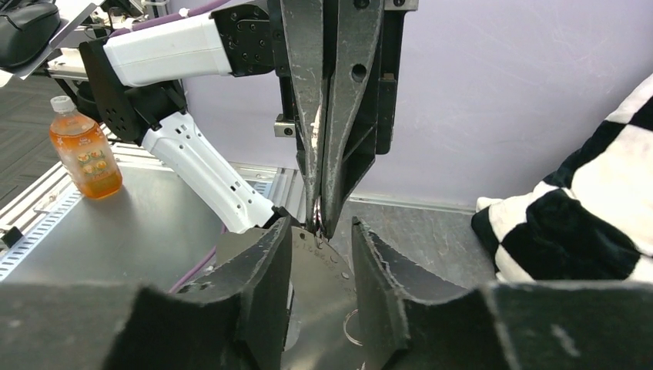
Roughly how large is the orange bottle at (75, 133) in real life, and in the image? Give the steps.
True size ≈ 20.4 cm
Endpoints: (57, 96), (106, 196)
Size in pixels = √((106 - 57)² + (196 - 96)²) = 111 px
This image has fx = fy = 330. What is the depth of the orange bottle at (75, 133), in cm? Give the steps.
Distance from the camera = focal length × true size / size in pixels = 330 × 20.4 / 111 = 60.6 cm
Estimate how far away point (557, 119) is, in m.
0.660
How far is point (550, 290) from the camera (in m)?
0.033
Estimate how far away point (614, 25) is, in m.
0.545
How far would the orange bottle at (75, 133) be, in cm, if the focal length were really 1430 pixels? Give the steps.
Distance from the camera = focal length × true size / size in pixels = 1430 × 20.4 / 111 = 262.8 cm
